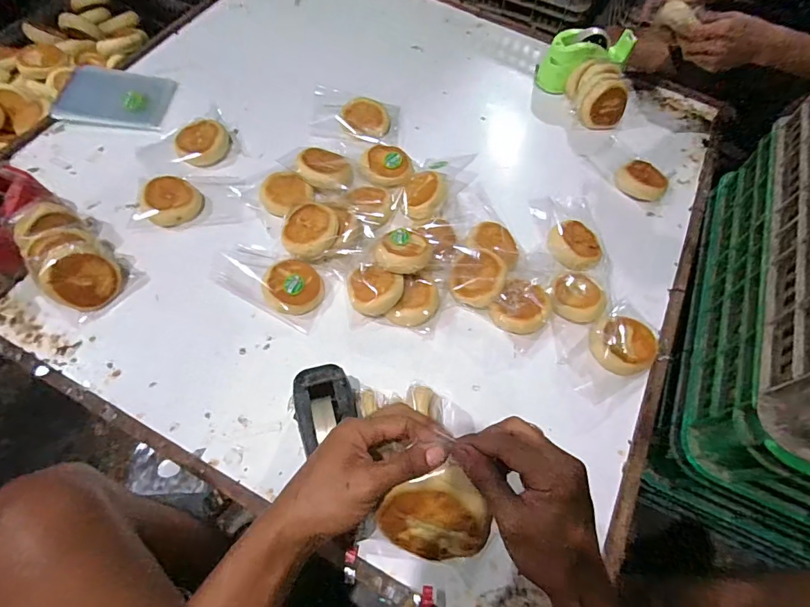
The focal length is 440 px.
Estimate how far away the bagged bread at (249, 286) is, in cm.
73.4
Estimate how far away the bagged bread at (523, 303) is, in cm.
72.0
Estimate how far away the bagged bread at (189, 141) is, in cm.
88.8
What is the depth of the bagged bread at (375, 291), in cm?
71.8
